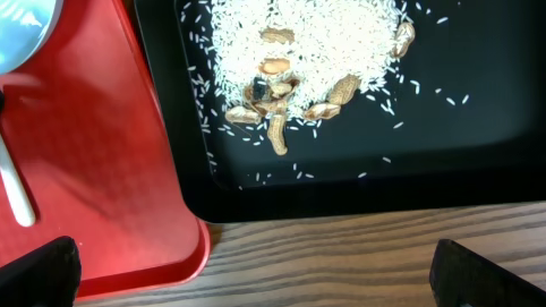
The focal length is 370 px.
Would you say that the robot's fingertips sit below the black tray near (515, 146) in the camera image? yes
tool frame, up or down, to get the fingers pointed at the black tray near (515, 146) down
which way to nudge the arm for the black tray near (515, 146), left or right right
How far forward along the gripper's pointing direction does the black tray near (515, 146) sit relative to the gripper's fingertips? 0.146 meters
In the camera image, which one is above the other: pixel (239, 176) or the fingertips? pixel (239, 176)
